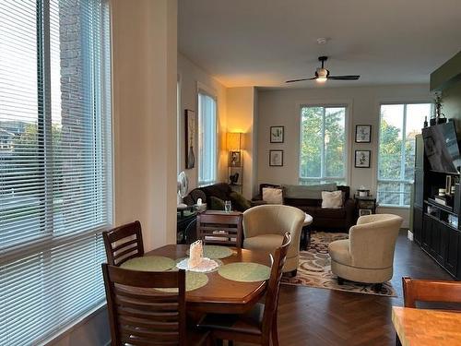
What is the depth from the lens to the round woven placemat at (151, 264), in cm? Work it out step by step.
Edge pixels: (121, 264), (176, 264)
True size across the view ≈ 35.2 cm
Apparent size = 176 - 121 = 55 px
Focal length ≈ 340 px
Depth = focal length · true size / apparent size = 340 · 35.2 / 55 = 217.6 cm
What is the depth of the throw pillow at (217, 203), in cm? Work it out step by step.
Edge pixels: (209, 203), (224, 203)
True size across the view ≈ 23.4 cm
Apparent size = 224 - 209 = 15 px
Depth = focal length · true size / apparent size = 340 · 23.4 / 15 = 530.4 cm
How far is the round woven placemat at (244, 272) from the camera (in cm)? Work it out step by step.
Edge pixels: (217, 272), (271, 272)
True size across the view ≈ 31.8 cm
Apparent size = 271 - 217 = 54 px
Depth = focal length · true size / apparent size = 340 · 31.8 / 54 = 200.2 cm
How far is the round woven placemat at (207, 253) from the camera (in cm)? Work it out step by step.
Edge pixels: (185, 252), (233, 252)
True size across the view ≈ 34.5 cm
Apparent size = 233 - 185 = 48 px
Depth = focal length · true size / apparent size = 340 · 34.5 / 48 = 244.4 cm
